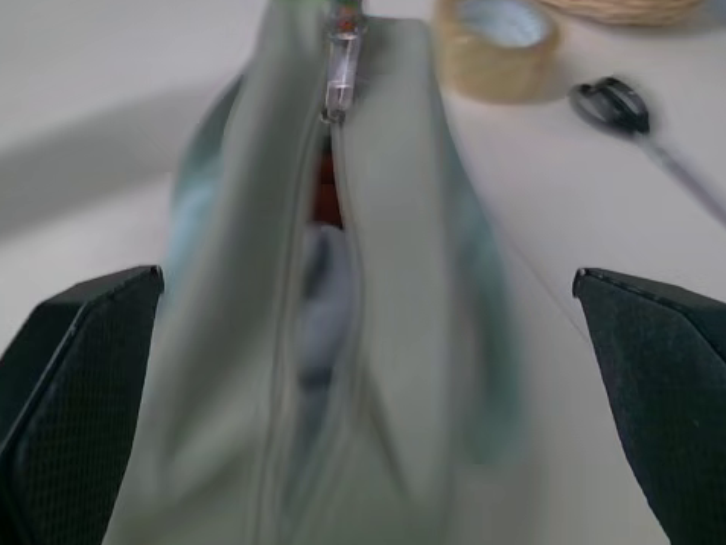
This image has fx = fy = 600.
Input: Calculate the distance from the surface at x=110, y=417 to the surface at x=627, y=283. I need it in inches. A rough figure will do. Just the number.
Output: 3
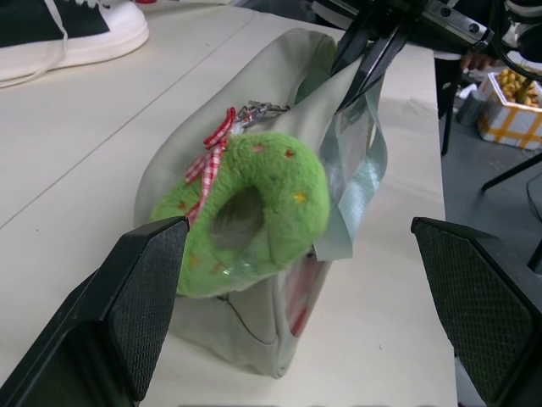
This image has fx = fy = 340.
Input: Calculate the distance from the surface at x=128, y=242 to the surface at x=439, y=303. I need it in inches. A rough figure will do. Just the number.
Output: 3
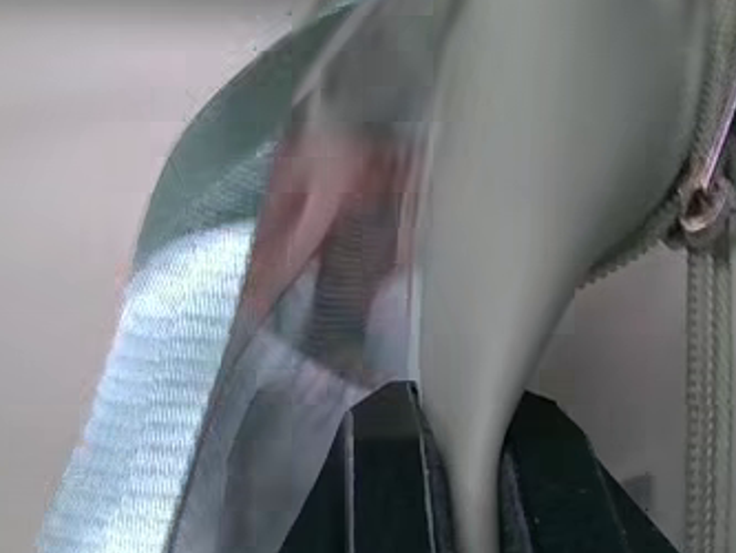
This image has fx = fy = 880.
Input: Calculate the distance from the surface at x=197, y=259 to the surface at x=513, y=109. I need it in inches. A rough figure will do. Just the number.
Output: 3
